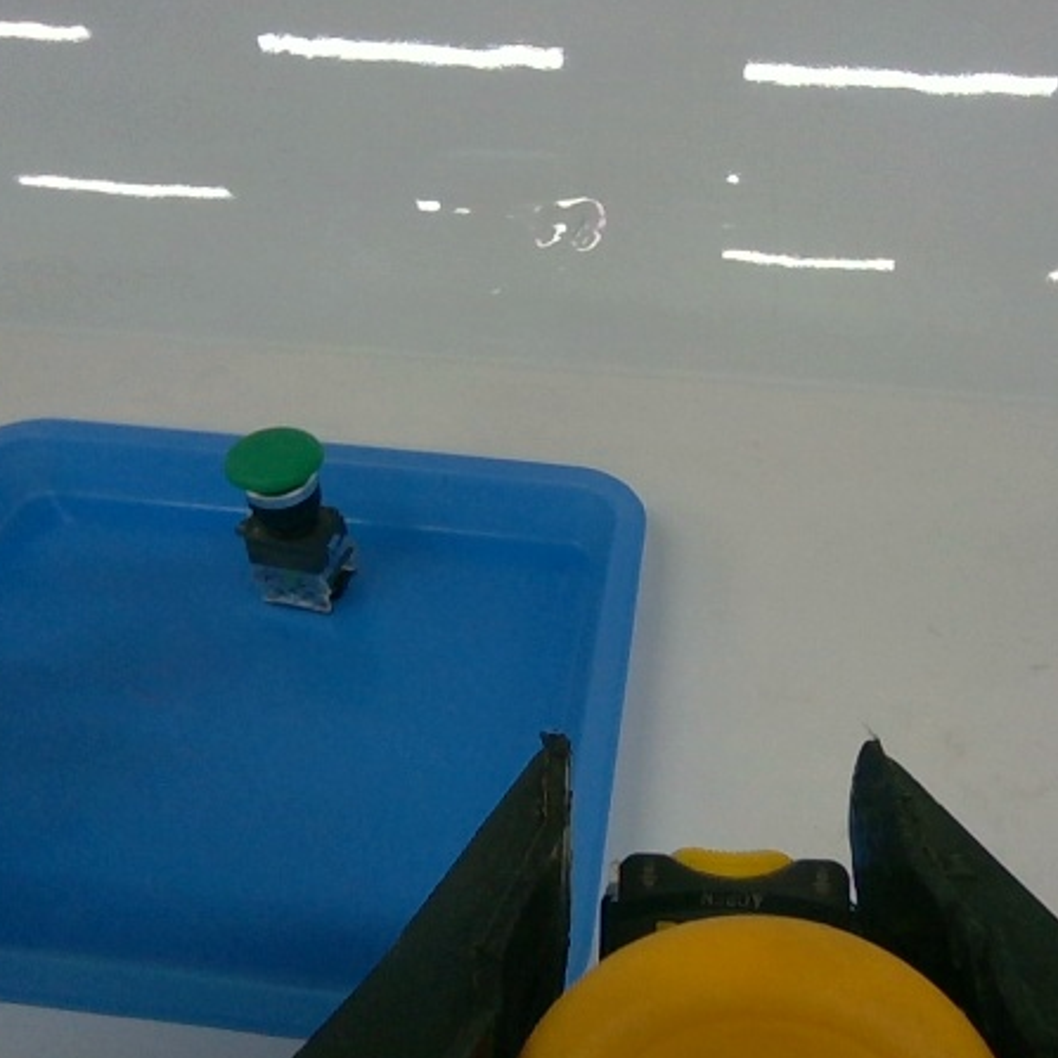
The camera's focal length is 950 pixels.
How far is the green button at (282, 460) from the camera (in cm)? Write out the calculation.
Real size ≈ 3.9 cm
Opposite edges: (226, 460), (323, 460)
Apparent size = 323 − 226 = 97 px
Depth = focal length × real size ÷ apparent size = 950 × 3.9 ÷ 97 = 38.2 cm
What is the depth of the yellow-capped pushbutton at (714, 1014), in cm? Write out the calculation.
Real size ≈ 3.0 cm
Opposite edges: (547, 1014), (962, 1014)
Apparent size = 962 − 547 = 415 px
Depth = focal length × real size ÷ apparent size = 950 × 3.0 ÷ 415 = 6.9 cm
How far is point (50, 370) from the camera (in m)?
0.56
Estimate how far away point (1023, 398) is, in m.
0.61
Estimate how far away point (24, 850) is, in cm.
33.4
